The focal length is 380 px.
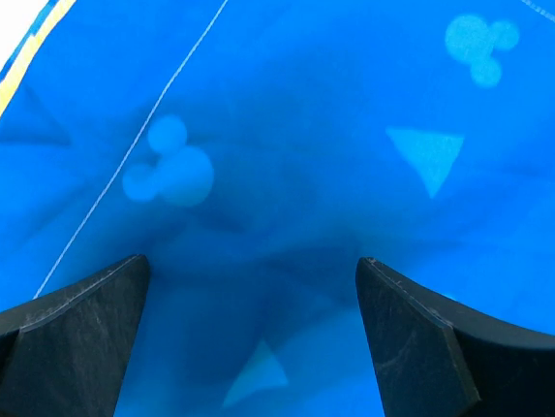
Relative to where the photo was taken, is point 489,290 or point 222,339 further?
point 489,290

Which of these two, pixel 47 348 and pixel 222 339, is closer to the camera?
pixel 47 348

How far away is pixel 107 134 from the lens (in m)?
0.135

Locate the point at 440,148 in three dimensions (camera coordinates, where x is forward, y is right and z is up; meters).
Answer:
(0.172, 0.073, 0.027)

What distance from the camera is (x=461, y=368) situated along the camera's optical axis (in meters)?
0.071

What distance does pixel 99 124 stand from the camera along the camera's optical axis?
13.4 cm

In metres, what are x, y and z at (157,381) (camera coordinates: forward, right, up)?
(0.148, -0.048, -0.070)

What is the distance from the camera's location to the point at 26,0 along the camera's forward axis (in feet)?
0.413

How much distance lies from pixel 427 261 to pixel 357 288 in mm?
44

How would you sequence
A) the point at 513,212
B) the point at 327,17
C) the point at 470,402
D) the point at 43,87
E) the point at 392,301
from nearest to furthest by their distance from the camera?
the point at 470,402, the point at 392,301, the point at 43,87, the point at 327,17, the point at 513,212

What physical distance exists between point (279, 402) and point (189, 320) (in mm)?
56

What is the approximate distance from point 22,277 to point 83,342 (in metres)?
0.056

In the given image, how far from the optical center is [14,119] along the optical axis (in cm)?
12.7

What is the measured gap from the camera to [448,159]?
17.3cm

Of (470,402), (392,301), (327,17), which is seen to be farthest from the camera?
(327,17)

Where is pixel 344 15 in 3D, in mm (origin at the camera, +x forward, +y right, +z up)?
(155, 27, 78)

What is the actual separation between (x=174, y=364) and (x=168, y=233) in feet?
0.176

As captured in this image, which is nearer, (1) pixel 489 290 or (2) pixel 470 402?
(2) pixel 470 402

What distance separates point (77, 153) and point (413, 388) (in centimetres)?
13.0

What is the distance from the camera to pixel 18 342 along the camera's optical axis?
2.76 inches

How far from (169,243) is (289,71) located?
0.082m

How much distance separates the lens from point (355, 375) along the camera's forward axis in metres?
0.171

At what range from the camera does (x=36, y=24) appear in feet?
0.416
